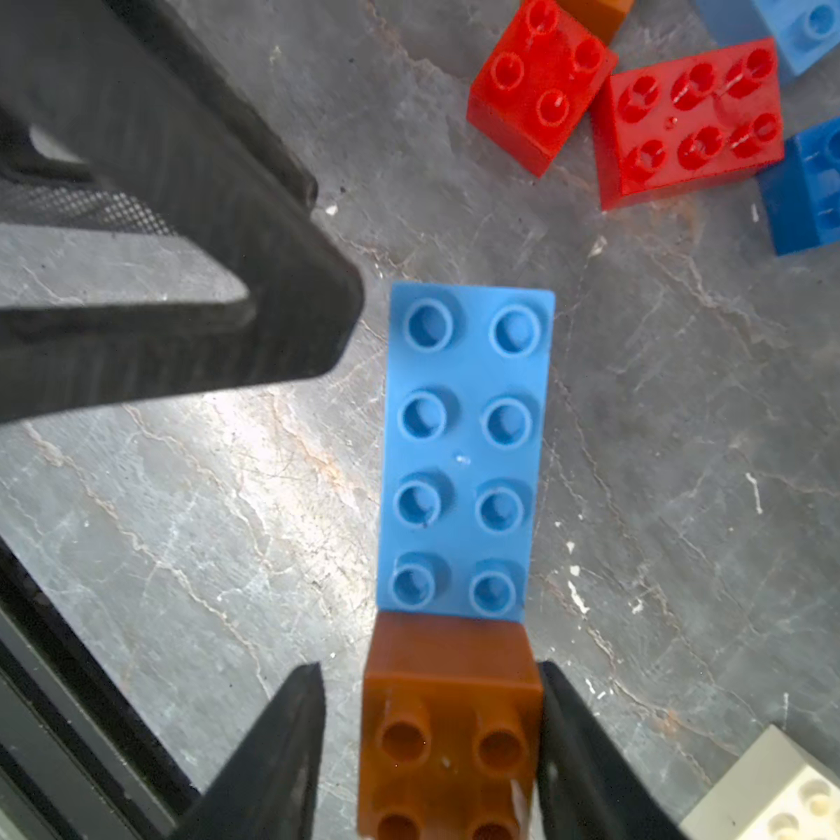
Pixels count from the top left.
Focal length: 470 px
Prompt: Tearing strips off a print of this image starting at its top, which of the blue brick near x=467, y=362 or the orange brick near x=453, y=692 is torn away first?
A. the orange brick
B. the blue brick
Response: B.

Prompt: Suppose the picture is drawn on a screen starting at its bottom row. Which shows up first, the blue brick near x=467, y=362 or the orange brick near x=453, y=692?
A. the blue brick
B. the orange brick
Response: B.

